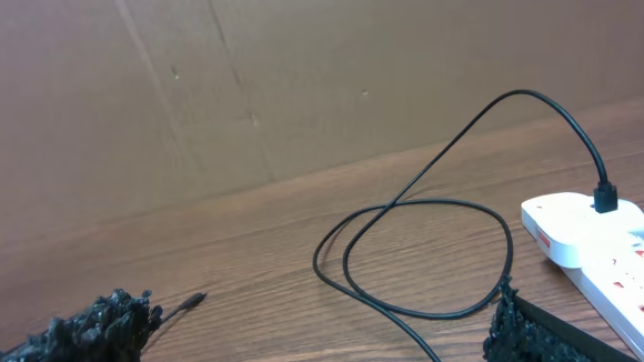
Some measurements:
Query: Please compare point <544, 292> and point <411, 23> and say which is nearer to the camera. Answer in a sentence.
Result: Out of point <544, 292> and point <411, 23>, closest to the camera is point <544, 292>.
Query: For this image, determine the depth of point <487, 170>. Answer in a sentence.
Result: The estimated depth of point <487, 170> from the camera is 487 mm.
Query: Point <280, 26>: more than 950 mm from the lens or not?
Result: no
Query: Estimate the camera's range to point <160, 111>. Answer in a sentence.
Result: Point <160, 111> has a depth from the camera of 622 mm.
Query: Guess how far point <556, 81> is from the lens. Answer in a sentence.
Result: From where the picture was taken, point <556, 81> is about 562 mm away.
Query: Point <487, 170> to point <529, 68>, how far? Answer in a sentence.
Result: The Euclidean distance from point <487, 170> to point <529, 68> measures 200 mm.
